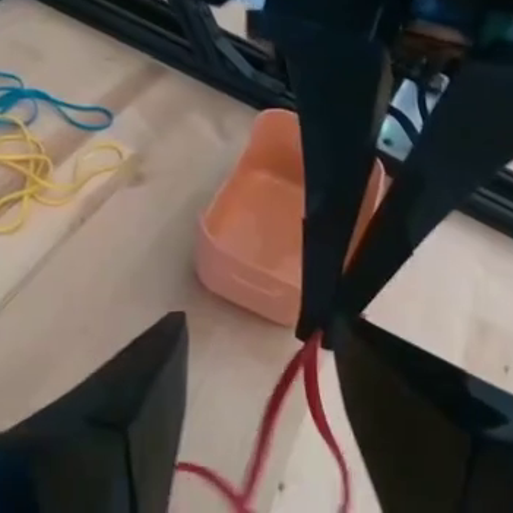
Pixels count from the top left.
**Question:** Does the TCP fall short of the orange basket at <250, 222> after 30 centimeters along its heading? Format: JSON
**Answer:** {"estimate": false}

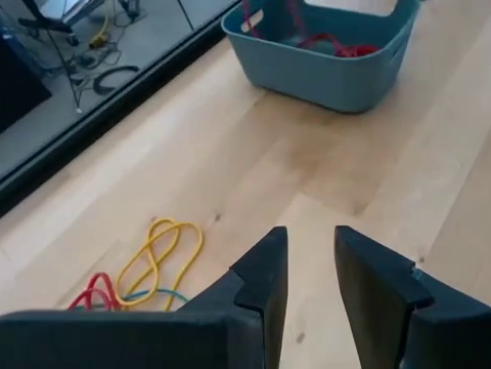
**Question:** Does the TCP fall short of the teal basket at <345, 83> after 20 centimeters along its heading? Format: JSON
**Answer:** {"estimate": false}

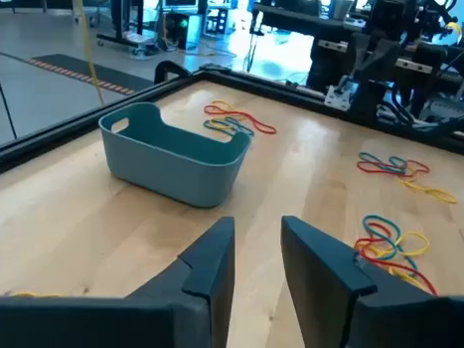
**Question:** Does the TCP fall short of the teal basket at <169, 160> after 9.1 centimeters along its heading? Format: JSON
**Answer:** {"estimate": true}

